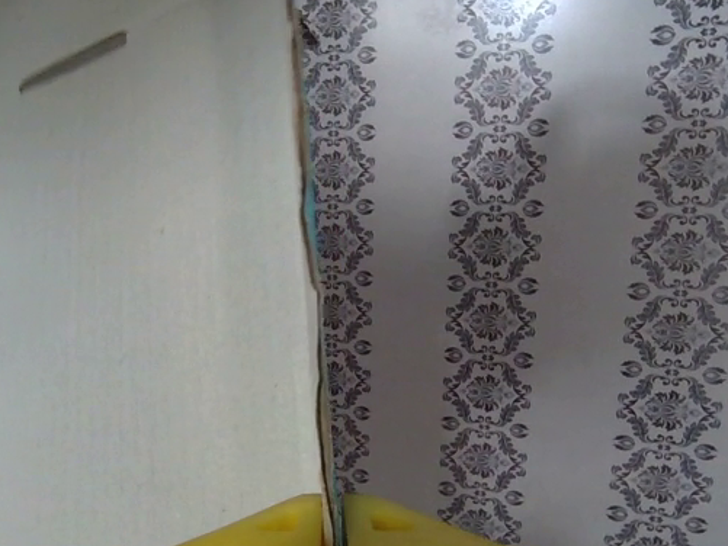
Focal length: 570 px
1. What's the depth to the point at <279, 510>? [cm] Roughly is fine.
About 8 cm
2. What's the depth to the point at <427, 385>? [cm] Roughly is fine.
About 48 cm
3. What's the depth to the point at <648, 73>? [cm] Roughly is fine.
About 42 cm
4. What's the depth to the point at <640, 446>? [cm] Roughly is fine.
About 45 cm
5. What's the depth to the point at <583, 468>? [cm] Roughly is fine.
About 46 cm
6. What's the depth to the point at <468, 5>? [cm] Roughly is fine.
About 45 cm
